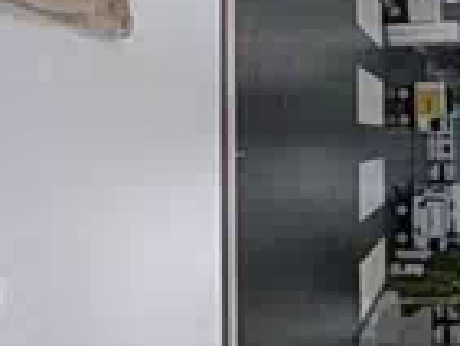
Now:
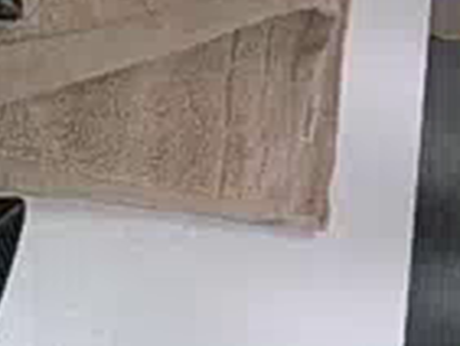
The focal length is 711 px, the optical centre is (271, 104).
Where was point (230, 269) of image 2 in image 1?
[38, 61]
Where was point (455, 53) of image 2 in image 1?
out of view
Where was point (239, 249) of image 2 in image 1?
[46, 45]
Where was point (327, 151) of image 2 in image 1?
out of view
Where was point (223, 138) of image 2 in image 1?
out of view
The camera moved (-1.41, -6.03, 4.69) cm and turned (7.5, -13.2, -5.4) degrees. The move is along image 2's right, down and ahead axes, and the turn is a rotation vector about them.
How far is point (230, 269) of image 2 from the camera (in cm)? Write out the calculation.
In image 1: (38, 61)
Lens distortion: small
Without the rotation = (38, 61) rotated by (-7.5, 13.2, 5.4) degrees = (210, 141)
Disparity in y = 141 - 269 = -128 px
Pixels from centre = 141 - 104 = 37 px
Depth = (focal length × move down - pixels from centre × move ahead) / disparity = (711 × (-6.03) - 37 × 4.69) / (-128) = (-4287.33 - 173.53) / (-128) = -4460.86 / (-128) = 34.9 cm
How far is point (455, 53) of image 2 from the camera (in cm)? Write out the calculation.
In image 1: out of view, so can't triangulate
Depth by eye ≈ 393.9 cm
